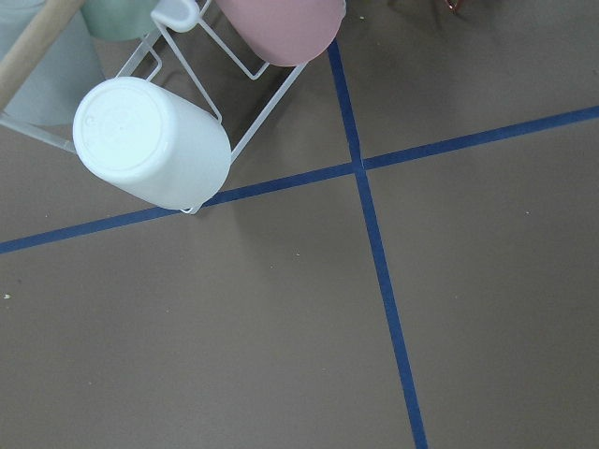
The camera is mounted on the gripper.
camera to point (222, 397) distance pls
0.384 m
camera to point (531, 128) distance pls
0.365 m
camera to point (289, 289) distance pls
0.382 m
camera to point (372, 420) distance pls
0.369 m
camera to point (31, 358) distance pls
0.405 m
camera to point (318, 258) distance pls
0.380 m
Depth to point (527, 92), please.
0.366 m
